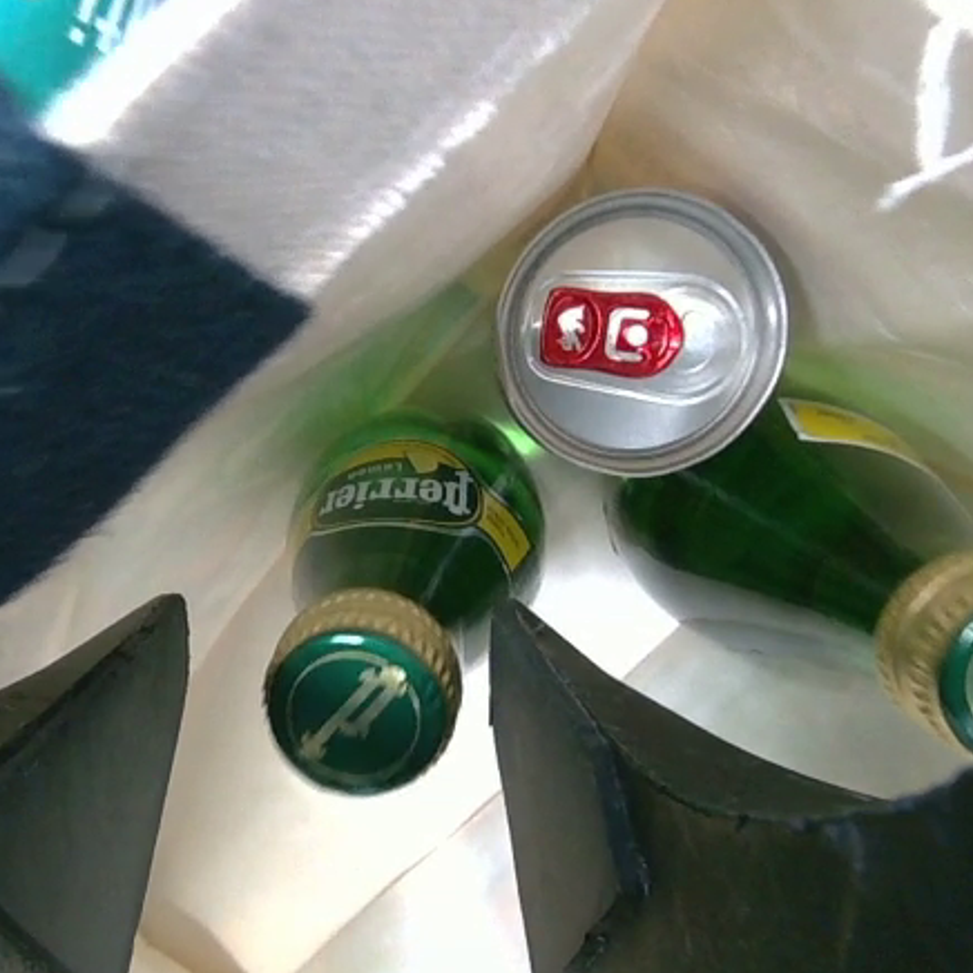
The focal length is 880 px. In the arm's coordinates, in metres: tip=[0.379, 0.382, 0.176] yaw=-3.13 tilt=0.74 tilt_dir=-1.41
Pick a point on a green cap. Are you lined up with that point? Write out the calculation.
Green cap: pixel (362, 695)
Spot straight below the gripper: (333, 615)
Offset right in the image ≈ 0.010 m
Offset up in the image ≈ -0.003 m
Image right, in the arm's axes = (cos(yaw), sin(yaw)) = (cos(-3.13), sin(-3.13)) = (-1.000, -0.012)
Image up, in the arm's axes = (-sin(yaw), cos(yaw)) = (0.012, -1.000)
Move = offset right * image right + offset up * image up = 0.010 * (-1.000, -0.012) + (-0.003) * (0.012, -1.000) = (-0.010, 0.003) m
Target = tip + move = (0.379, 0.382) + (-0.010, 0.003) = (0.369, 0.385) m
Length of the move = sqrt((-0.010)^2 + 0.003^2) = 0.010 m
Lined up (within 0.02 m)? 0.010 < 0.02, so yes
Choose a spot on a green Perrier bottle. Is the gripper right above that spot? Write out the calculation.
Green Perrier bottle: pixel (405, 532)
Spot straight below the gripper: (333, 615)
Offset right in the image ≈ 0.010 m
Offset up in the image ≈ 0.011 m
Image right, in the arm's axes = (cos(yaw), sin(yaw)) = (cos(-3.13), sin(-3.13)) = (-1.000, -0.012)
Image up, in the arm's axes = (-sin(yaw), cos(yaw)) = (0.012, -1.000)
Move = offset right * image right + offset up * image up = 0.010 * (-1.000, -0.012) + 0.011 * (0.012, -1.000) = (-0.010, -0.011) m
Target = tip + move = (0.379, 0.382) + (-0.010, -0.011) = (0.369, 0.371) m
Length of the move = sqrt((-0.010)^2 + (-0.011)^2) = 0.015 m
Lined up (within 0.02 m)? 0.015 < 0.02, so yes
